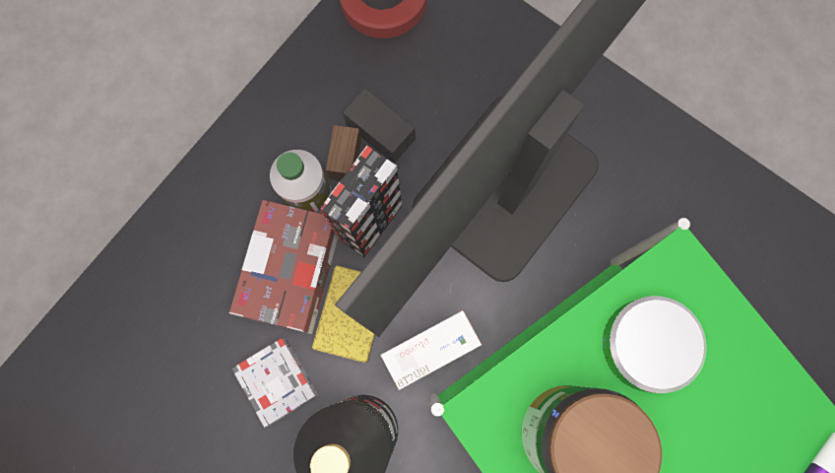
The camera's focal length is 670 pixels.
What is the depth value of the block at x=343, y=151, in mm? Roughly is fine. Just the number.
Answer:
871
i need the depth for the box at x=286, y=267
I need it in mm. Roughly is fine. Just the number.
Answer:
823
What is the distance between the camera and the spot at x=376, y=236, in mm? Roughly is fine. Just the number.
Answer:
869
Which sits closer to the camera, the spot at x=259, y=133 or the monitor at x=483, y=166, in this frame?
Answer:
monitor at x=483, y=166
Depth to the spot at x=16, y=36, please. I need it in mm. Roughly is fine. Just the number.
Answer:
1972
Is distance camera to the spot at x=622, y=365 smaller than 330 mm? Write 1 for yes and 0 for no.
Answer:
0
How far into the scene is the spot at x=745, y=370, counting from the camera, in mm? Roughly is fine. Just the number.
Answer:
621
